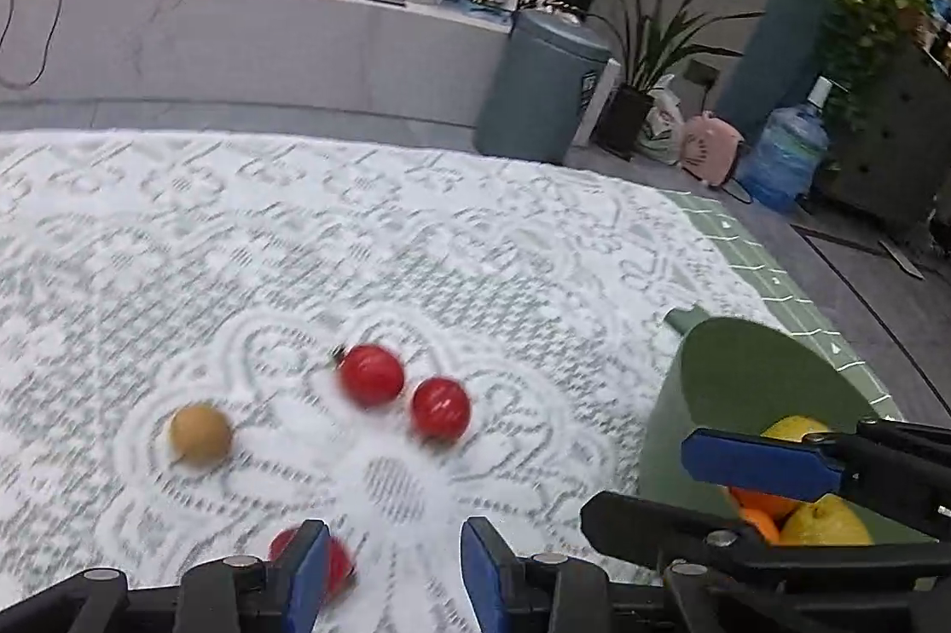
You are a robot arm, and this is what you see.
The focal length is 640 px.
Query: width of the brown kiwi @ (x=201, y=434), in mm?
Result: 30
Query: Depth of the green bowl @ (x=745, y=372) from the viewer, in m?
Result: 0.350
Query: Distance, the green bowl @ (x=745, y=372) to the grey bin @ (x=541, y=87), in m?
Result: 1.288
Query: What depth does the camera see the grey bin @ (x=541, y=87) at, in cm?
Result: 141.0
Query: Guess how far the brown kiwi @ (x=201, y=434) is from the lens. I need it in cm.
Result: 26.4
